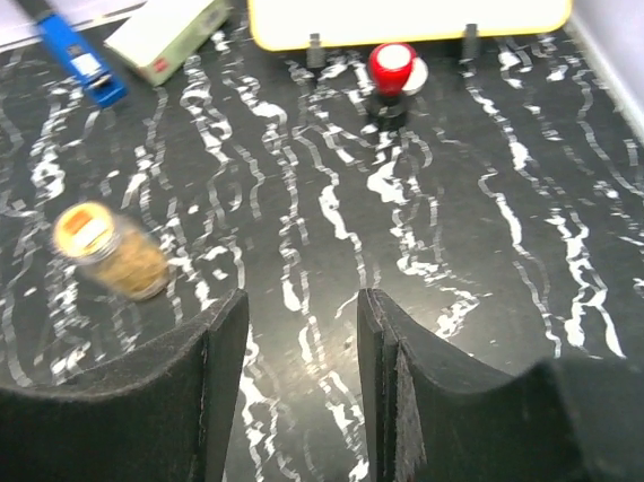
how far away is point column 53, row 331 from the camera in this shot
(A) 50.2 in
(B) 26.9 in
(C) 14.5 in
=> C
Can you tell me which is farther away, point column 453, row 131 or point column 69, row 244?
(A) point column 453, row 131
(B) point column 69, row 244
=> A
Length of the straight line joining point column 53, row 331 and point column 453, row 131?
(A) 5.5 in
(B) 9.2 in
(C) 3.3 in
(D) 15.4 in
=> D
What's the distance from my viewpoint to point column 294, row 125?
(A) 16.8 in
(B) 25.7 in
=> A
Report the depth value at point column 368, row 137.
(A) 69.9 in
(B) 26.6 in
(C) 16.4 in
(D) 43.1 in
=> C
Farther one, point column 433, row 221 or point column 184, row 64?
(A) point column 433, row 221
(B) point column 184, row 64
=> B
